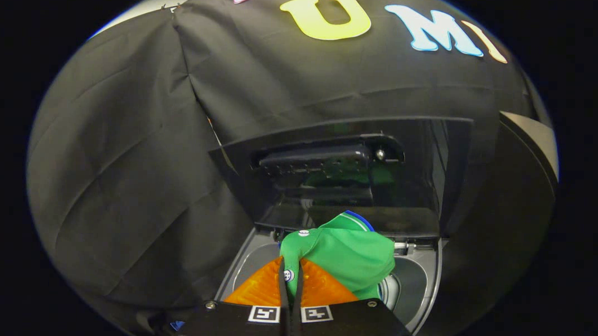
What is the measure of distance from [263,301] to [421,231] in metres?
0.287

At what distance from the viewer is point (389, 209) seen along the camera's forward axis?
24.3 cm

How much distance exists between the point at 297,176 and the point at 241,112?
0.558 meters

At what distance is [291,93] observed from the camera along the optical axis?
0.648 meters

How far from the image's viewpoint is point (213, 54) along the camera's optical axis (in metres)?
0.541

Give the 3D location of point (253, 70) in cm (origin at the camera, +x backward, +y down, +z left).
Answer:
(-60.0, -43.9, 17.2)

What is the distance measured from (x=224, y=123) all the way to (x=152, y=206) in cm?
46.5

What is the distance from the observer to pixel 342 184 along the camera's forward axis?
0.787 ft

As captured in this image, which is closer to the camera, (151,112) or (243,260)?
(243,260)

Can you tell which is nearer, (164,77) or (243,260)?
(243,260)

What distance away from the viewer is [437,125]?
5.60 inches

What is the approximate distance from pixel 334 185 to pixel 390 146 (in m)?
0.099

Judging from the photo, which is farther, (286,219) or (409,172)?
(286,219)

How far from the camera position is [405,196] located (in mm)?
217

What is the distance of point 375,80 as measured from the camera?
555 millimetres

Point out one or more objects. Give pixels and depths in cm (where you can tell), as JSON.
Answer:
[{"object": "green garment", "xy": [348, 253]}, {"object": "grey washing machine", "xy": [423, 286], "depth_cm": 16.8}]

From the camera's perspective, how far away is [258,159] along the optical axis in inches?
10.12

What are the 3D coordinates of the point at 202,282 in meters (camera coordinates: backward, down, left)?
(-0.601, 0.604, 0.457)
